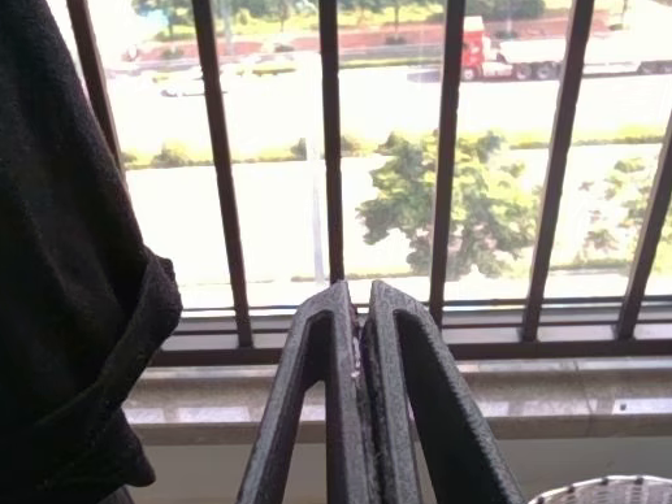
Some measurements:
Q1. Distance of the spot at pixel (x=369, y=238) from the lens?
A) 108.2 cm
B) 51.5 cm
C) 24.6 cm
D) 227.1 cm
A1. A

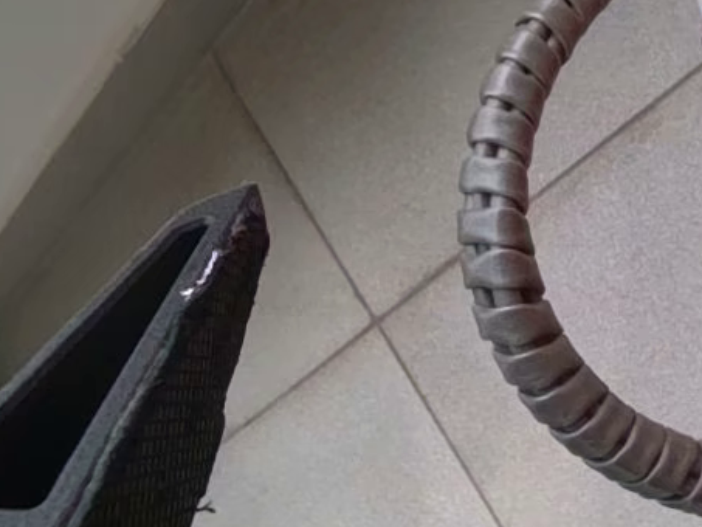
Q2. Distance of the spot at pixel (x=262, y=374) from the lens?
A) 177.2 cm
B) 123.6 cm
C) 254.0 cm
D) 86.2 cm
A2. D

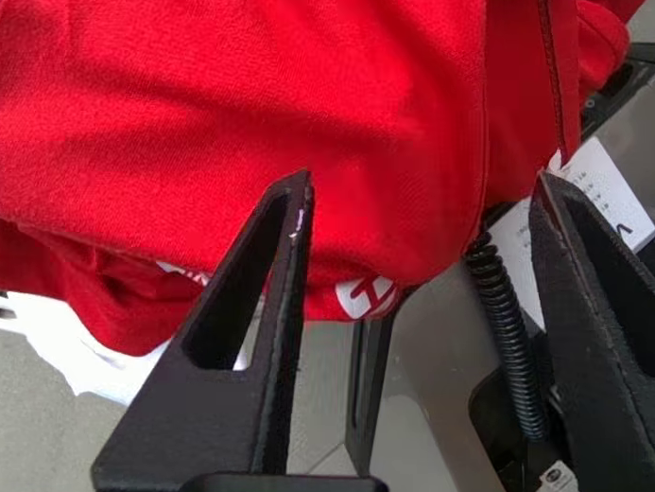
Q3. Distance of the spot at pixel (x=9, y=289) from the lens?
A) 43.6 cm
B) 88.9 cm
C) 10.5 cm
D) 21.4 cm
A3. D

